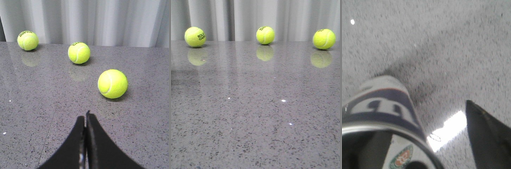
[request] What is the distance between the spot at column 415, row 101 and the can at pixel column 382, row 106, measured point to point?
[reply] ~15.7 cm
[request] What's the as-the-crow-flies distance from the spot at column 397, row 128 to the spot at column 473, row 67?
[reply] ~22.0 cm
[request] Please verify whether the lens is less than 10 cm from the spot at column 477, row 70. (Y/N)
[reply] N
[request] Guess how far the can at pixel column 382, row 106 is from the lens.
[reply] ~12.8 cm
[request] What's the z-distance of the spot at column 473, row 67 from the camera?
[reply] ~29.6 cm
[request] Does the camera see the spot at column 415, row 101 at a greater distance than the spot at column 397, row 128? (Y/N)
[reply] Y
